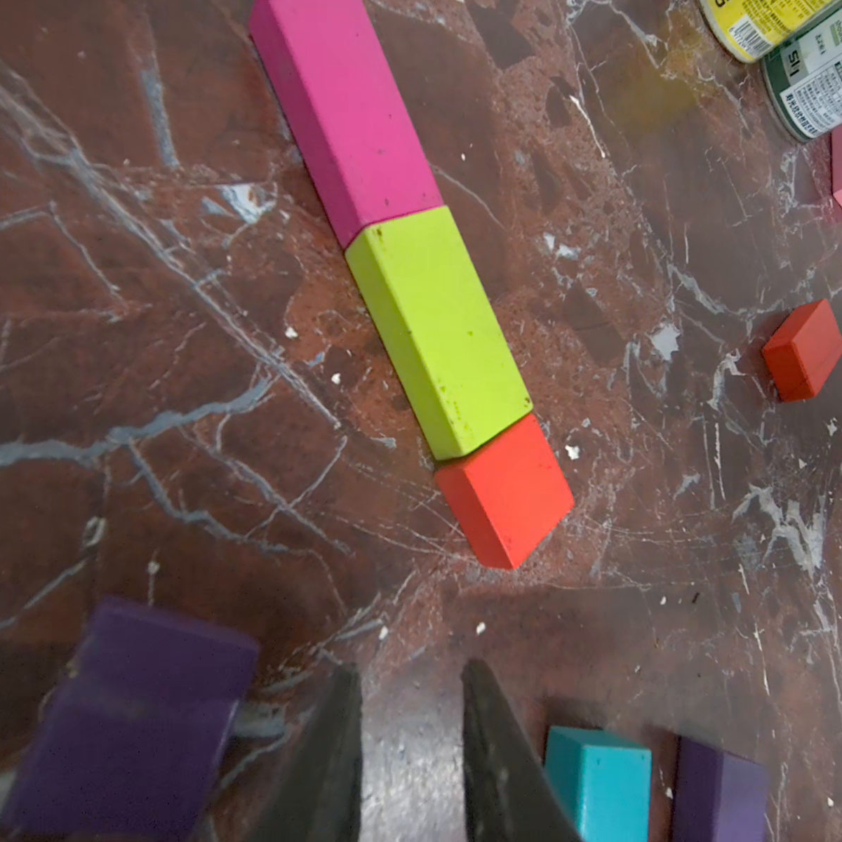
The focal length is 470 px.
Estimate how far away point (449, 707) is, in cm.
12.5
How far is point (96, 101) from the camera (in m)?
0.105
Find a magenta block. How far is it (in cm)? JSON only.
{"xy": [321, 50], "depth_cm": 11.8}
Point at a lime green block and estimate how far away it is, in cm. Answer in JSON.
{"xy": [410, 261], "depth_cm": 12.2}
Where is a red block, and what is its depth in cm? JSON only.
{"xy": [503, 486], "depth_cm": 12.6}
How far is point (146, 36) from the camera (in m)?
0.112
